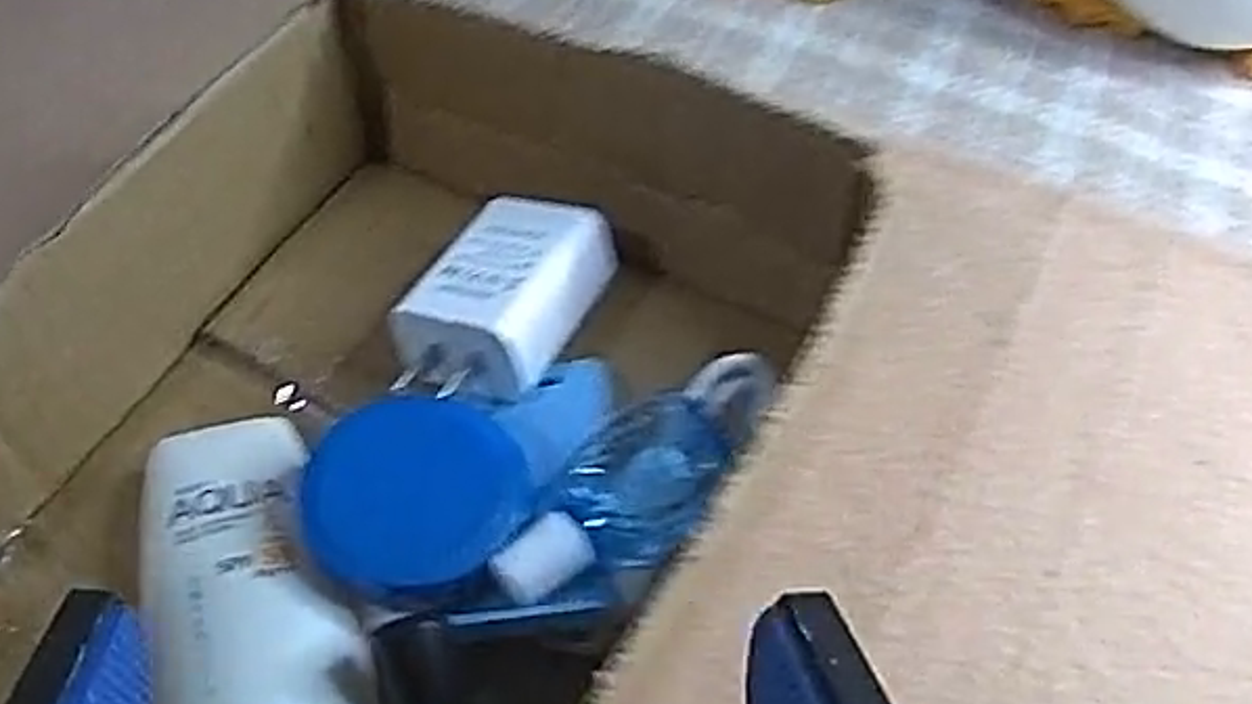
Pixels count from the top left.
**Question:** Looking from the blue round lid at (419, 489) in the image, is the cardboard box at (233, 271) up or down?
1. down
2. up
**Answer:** 2

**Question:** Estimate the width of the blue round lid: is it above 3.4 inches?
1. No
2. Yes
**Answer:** 1

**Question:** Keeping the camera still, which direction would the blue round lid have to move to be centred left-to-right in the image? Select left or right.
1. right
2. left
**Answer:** 1

